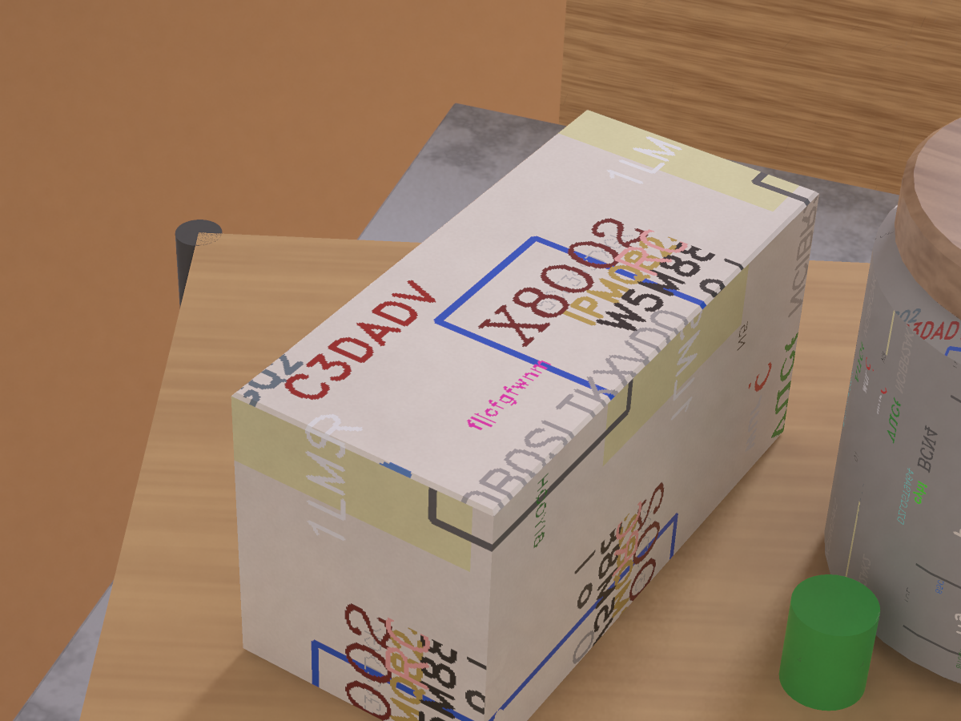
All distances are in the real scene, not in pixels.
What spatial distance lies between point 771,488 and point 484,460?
5.09 inches

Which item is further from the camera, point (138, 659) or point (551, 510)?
point (138, 659)

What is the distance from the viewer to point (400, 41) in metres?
2.65

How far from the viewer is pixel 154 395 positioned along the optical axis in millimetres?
2083

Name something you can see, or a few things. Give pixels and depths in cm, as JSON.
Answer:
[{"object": "box", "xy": [517, 424], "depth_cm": 43.2}]

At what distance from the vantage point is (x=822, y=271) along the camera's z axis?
606 mm

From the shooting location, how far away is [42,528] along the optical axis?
192.8cm

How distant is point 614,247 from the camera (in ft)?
1.58

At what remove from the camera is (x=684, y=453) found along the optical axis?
0.49 metres

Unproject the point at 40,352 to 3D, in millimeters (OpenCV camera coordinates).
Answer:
(-430, -8, 2132)

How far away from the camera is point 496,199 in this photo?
497 mm

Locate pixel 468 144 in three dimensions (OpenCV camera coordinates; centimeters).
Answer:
(-0.6, -11.5, 116.2)

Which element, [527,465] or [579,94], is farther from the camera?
[579,94]

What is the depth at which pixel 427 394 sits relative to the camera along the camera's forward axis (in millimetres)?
439

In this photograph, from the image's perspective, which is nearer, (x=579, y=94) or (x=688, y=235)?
(x=688, y=235)

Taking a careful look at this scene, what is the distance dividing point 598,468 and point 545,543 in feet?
0.07

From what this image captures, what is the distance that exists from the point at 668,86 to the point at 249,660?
1005 millimetres

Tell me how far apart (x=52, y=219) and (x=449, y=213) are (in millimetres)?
1288
